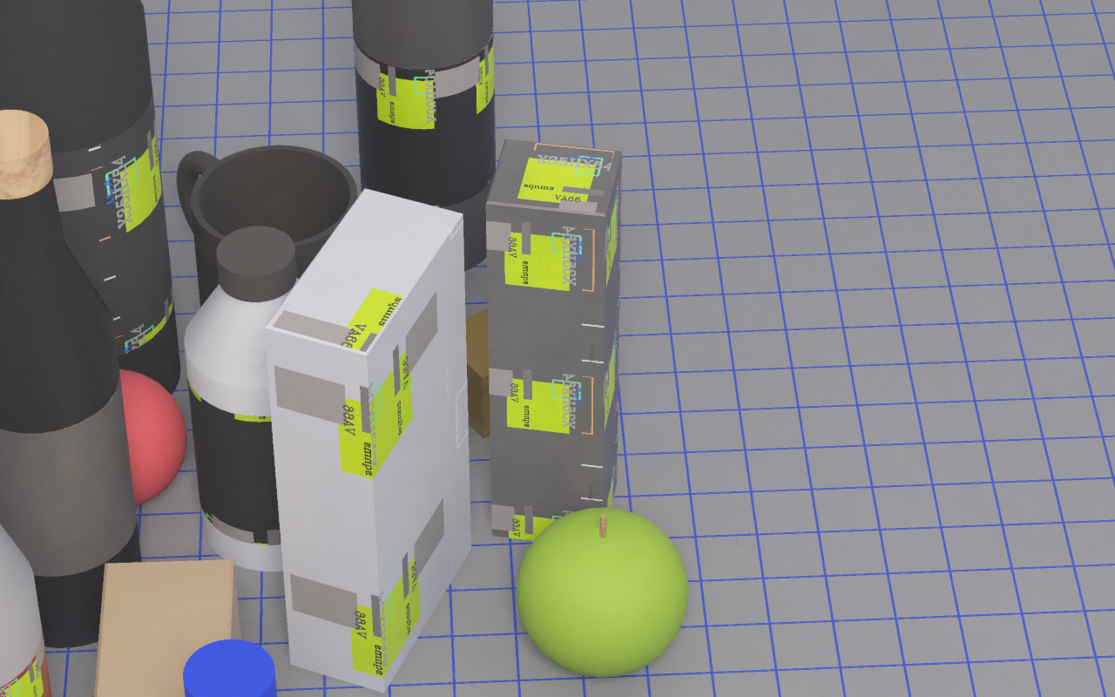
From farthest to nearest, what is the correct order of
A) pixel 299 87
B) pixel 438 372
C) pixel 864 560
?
pixel 299 87, pixel 864 560, pixel 438 372

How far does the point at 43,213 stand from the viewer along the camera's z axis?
1187 mm

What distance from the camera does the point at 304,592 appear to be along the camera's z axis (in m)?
1.267

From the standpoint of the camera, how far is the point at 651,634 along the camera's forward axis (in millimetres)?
1262

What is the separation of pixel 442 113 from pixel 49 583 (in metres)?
0.275

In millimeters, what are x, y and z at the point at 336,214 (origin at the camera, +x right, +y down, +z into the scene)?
(-95, -58, 1429)

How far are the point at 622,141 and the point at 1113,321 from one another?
0.249m

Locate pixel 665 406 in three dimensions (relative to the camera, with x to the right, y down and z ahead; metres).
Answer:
(0.046, 0.025, 1.411)

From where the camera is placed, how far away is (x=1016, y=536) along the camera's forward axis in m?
1.352

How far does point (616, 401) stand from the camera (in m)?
1.339

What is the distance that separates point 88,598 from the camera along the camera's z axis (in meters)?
1.291

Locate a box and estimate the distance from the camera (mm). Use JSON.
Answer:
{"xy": [552, 332], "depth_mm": 1273}

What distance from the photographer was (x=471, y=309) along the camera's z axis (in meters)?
1.459

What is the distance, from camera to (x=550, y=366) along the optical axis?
128.5 cm

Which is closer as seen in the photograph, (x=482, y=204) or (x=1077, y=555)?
(x=1077, y=555)

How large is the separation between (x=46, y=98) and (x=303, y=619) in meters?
0.224

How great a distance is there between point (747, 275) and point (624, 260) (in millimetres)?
56

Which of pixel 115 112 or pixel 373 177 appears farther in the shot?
pixel 373 177
